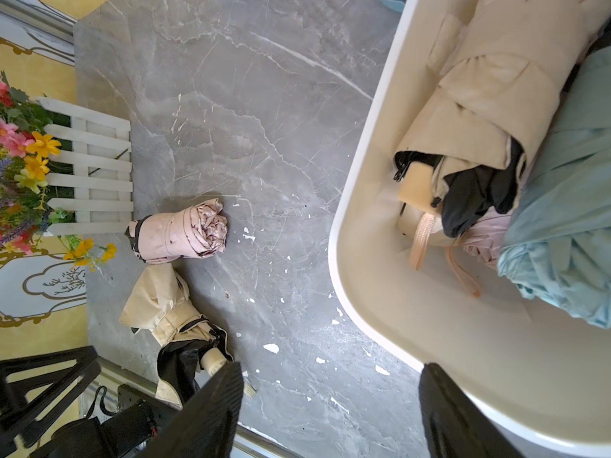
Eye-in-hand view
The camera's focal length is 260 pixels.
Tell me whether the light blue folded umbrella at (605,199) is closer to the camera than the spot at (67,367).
Yes
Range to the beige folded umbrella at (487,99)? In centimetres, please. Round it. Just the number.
13
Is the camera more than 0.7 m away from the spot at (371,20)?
No
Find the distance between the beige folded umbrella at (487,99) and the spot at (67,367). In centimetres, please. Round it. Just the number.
43
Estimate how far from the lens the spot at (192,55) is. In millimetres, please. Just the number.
436
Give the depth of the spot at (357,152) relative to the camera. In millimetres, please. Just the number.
147
